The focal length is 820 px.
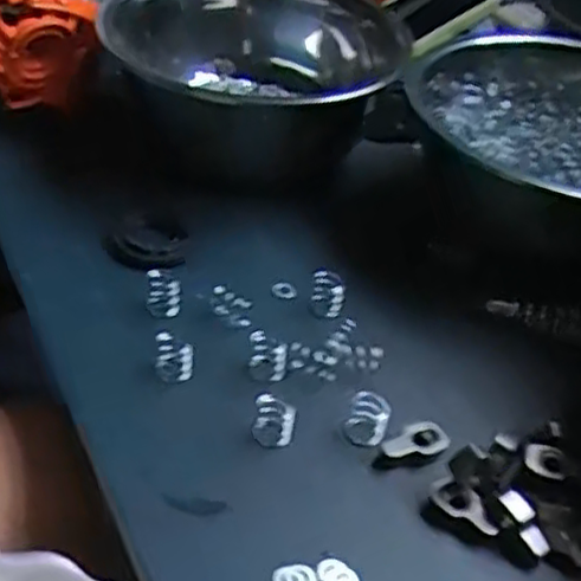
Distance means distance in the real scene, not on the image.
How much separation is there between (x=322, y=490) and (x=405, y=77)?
260 millimetres

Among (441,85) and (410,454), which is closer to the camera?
(410,454)

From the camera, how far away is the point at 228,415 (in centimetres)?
37.7

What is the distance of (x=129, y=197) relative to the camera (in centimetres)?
48.6

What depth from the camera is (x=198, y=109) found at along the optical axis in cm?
45.3

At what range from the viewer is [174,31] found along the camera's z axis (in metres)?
0.586

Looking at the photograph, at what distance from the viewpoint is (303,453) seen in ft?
1.179

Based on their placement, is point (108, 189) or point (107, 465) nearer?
point (107, 465)

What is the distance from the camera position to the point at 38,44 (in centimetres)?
49.3

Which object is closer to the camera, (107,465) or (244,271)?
(107,465)

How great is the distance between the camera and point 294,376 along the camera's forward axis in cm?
39.5

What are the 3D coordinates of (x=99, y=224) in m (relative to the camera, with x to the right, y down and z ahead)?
(-0.116, -0.040, 0.500)

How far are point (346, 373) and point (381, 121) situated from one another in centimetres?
22.1

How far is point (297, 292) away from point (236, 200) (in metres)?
0.084

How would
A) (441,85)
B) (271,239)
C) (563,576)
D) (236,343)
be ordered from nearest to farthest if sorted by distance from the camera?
(563,576) → (236,343) → (271,239) → (441,85)

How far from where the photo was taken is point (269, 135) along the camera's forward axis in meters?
0.466

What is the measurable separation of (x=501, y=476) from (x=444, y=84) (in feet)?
0.840

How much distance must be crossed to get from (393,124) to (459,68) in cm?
6.9

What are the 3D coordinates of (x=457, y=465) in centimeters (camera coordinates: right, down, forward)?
(7.0, 7.3, 34.3)

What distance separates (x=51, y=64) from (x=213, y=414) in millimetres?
262

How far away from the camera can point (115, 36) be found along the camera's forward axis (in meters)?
0.538

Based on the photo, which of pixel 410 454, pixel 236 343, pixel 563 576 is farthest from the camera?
pixel 236 343

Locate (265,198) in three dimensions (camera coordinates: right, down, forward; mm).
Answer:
(-15, -54, 488)
